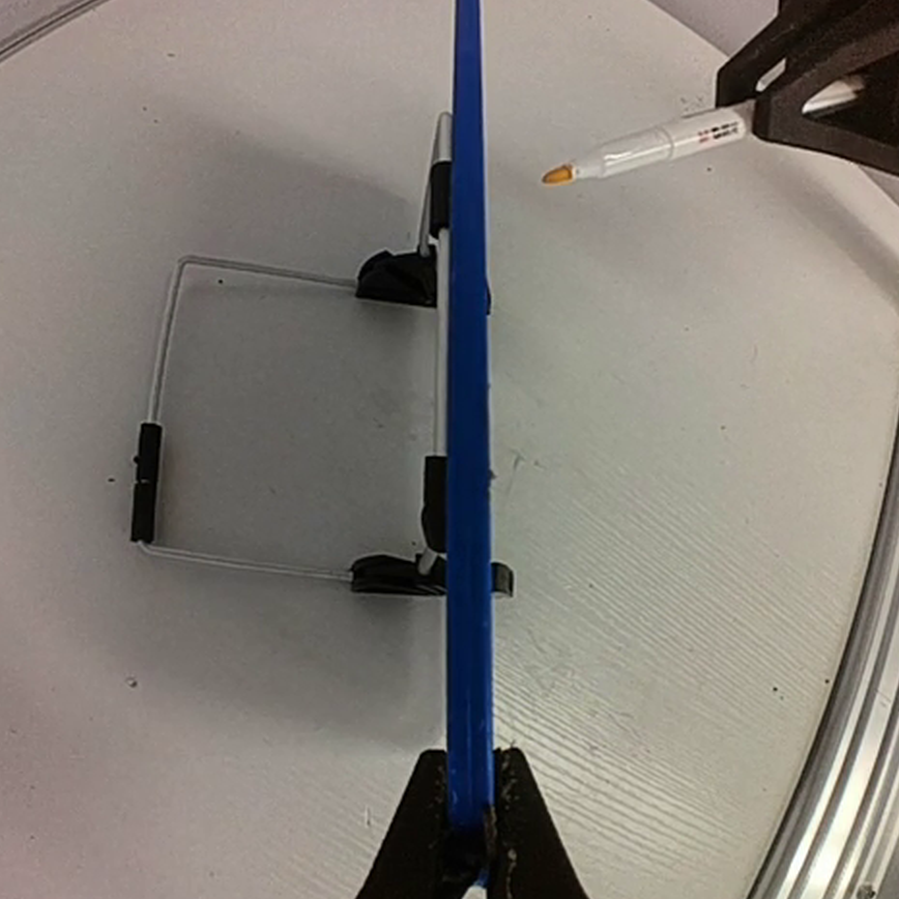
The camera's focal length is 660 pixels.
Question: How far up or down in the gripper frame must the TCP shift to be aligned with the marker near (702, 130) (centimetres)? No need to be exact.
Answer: up 9

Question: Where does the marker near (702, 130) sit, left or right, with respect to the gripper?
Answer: right

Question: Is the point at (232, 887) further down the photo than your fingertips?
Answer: yes

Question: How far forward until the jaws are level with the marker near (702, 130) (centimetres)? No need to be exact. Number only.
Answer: 11

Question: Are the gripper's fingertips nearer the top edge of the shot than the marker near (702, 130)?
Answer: no

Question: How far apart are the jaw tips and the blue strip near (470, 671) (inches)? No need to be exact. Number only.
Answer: 1

